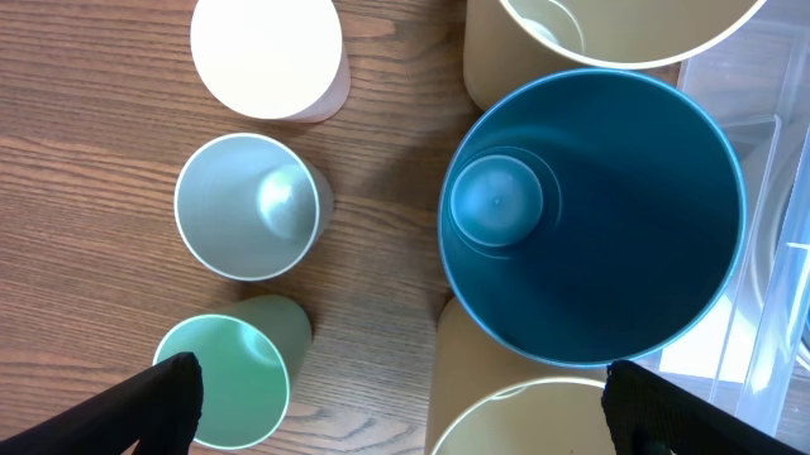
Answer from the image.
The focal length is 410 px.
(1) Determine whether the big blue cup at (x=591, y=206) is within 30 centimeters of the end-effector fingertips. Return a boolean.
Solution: true
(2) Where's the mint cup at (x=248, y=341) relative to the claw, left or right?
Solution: left
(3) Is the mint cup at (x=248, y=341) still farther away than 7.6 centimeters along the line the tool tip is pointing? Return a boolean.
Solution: true
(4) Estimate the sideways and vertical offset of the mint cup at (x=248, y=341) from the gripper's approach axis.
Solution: left 11.7 centimeters / down 13.7 centimeters
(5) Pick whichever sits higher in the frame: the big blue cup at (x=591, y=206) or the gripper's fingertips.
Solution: the big blue cup at (x=591, y=206)
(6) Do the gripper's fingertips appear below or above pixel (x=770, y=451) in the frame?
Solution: above
